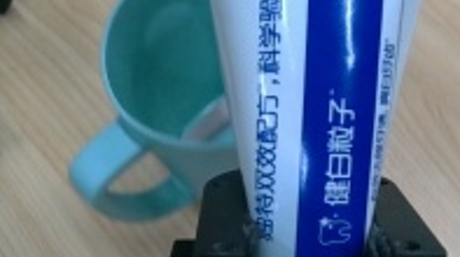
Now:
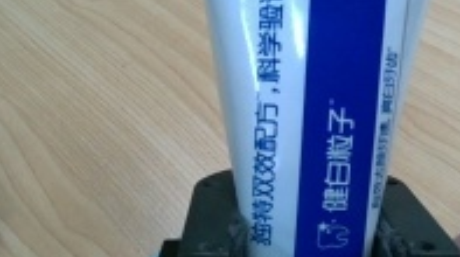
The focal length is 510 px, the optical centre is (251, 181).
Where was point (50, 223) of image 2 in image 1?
[60, 7]
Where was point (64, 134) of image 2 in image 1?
out of view
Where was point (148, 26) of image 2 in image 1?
out of view
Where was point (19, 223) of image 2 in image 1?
[35, 6]
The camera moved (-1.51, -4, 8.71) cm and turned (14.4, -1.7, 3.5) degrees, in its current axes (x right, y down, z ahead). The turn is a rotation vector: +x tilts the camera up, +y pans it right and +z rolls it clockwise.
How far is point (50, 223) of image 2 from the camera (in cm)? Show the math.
Same point in image 1: (60, 7)
Lens distortion: small
Corrected for the turn = (60, 7) rotated by (-14.4, 1.7, -3.5) degrees = (80, 153)
Parallax in y = 153 - 223 = -70 px
Pixels from centre = 153 - 181 = -28 px
Depth = (focal length * move down - pixels from centre * move ahead) / parallax = (510 * (-4) - (-28) * 8.71) / (-70) = (-2040 - (-243.88)) / (-70) = -1796.12 / (-70) = 25.7 cm
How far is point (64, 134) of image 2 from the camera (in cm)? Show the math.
Same point in image 1: out of view, so can't triangulate
Depth ≈ 28.4 cm
